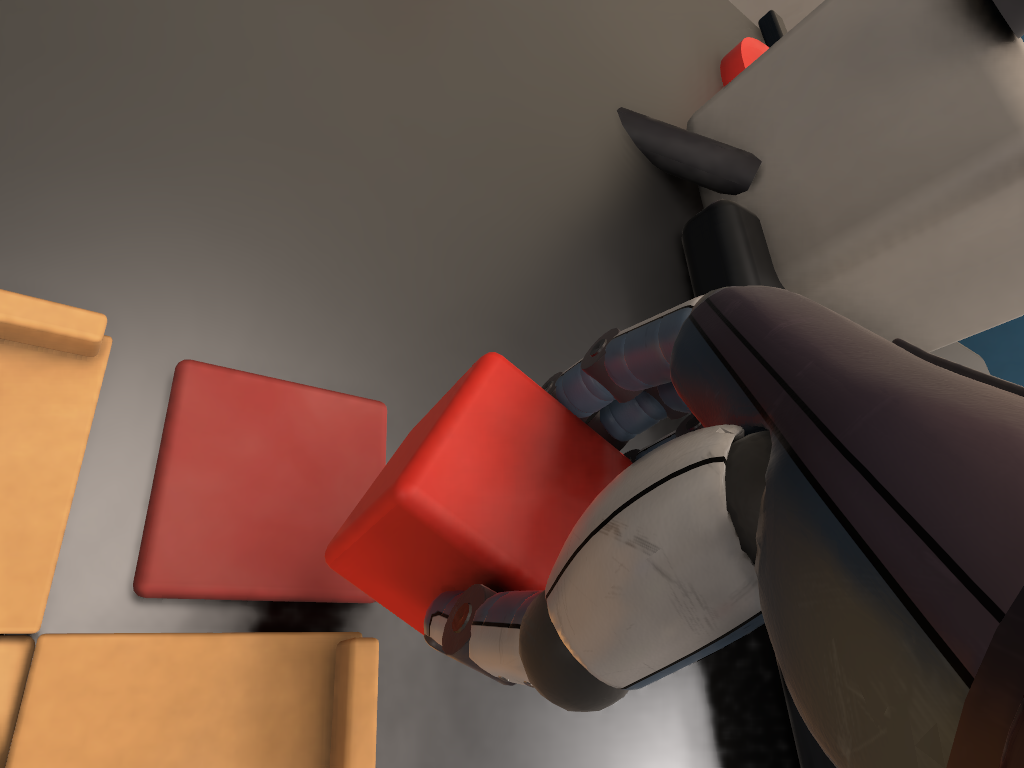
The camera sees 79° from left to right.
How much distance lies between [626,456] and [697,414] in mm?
78

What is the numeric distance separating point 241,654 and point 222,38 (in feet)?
0.88

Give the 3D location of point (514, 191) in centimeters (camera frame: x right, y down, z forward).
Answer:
(0.2, -11.8, 38.4)

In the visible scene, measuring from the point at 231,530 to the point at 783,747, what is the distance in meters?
0.31

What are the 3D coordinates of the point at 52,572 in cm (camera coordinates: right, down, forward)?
(-12.5, 5.1, 17.1)

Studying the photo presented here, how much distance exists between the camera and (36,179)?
8.57 inches

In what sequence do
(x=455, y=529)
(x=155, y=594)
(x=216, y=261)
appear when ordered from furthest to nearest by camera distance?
(x=216, y=261), (x=155, y=594), (x=455, y=529)

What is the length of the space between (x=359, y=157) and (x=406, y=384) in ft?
0.41

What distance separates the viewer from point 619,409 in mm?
166

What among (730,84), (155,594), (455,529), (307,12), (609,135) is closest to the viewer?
(455,529)

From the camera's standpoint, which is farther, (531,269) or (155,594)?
(531,269)

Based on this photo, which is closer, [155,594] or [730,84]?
[155,594]

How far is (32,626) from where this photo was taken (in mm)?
163

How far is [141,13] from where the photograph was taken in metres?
0.27

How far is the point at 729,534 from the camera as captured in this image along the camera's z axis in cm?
7.2

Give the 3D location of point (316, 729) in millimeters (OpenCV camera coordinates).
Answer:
(-60, 106, 192)

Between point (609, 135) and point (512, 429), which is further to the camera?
point (609, 135)

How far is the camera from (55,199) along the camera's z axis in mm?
219

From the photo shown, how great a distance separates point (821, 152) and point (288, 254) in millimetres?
375

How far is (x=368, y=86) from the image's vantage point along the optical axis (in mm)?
341

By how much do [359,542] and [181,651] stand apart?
85 mm

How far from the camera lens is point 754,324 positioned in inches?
3.67

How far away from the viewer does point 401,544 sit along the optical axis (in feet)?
0.43
